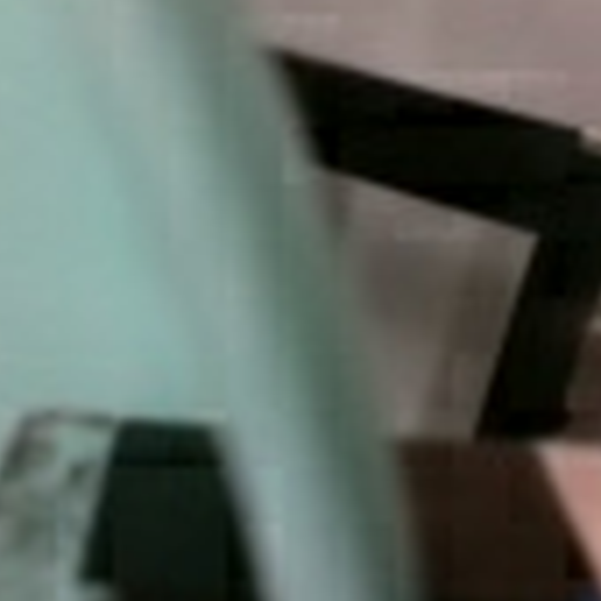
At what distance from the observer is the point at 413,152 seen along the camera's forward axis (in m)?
0.255

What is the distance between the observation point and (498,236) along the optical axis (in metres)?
0.292

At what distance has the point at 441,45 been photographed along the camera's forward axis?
0.964ft

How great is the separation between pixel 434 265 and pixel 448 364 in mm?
28

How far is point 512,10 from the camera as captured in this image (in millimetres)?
287

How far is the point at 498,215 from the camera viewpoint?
24.7 centimetres

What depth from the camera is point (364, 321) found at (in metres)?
0.306

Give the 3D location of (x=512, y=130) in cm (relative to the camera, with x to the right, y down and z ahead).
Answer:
(4.7, -3.8, 24.4)

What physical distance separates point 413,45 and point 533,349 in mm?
98

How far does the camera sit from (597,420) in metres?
0.243

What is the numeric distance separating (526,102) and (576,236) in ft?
0.204

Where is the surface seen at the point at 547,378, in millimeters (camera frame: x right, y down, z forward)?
(57, 18, 246)

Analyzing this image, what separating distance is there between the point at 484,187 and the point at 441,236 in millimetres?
53

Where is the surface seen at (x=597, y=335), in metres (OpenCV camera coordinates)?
(0.066, 0.008, 0.239)

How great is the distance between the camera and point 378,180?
25.9cm

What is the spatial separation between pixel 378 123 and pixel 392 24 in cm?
5.2

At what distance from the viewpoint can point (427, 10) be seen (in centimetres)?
29.4

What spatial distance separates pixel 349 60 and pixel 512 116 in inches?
2.84
